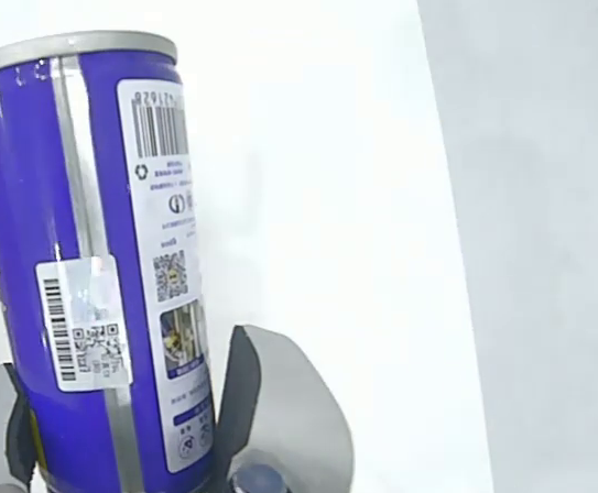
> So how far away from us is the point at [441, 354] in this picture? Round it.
about 10 inches
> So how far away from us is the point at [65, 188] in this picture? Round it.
about 3 inches
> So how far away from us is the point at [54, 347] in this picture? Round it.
about 3 inches
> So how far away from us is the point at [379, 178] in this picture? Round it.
about 10 inches
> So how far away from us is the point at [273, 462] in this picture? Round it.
about 3 inches
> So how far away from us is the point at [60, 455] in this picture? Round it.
about 3 inches
